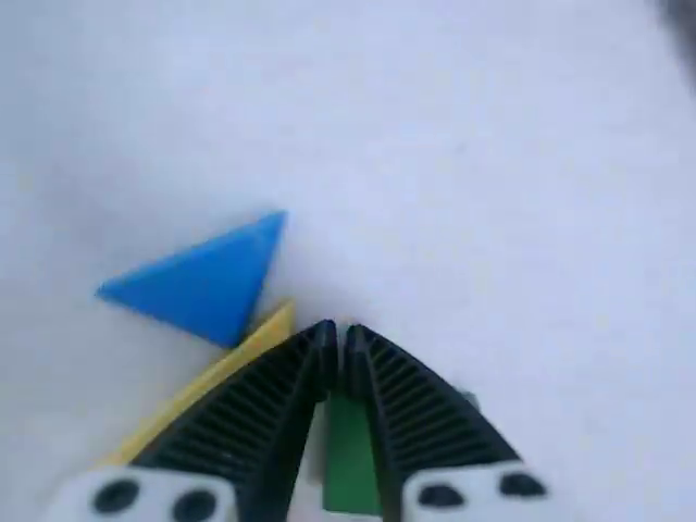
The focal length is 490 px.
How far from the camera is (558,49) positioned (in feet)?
0.31

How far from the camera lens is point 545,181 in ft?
0.33

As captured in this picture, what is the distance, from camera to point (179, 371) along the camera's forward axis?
121mm

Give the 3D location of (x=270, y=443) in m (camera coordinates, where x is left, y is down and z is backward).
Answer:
(0.016, 0.032, -0.087)

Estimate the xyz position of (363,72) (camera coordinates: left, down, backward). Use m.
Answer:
(-0.001, -0.037, -0.097)

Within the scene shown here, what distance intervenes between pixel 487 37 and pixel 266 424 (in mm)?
84

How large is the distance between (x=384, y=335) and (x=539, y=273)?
0.04 meters

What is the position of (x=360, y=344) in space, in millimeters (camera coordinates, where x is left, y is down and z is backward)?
(0, 19, -113)

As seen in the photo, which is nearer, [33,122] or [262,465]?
[262,465]

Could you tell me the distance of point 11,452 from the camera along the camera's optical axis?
0.13 meters

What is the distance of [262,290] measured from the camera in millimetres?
115

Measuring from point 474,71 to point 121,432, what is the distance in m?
0.12

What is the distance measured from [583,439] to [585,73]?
0.09m

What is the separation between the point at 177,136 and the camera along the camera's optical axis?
0.10 meters

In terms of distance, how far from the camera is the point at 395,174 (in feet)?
0.34

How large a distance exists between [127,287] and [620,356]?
11.3 centimetres

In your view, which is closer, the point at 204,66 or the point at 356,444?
the point at 204,66

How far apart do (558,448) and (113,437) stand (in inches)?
4.48

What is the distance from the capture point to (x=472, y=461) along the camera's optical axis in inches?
3.27

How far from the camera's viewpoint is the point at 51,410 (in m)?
0.13

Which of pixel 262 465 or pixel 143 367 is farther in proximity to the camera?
pixel 143 367
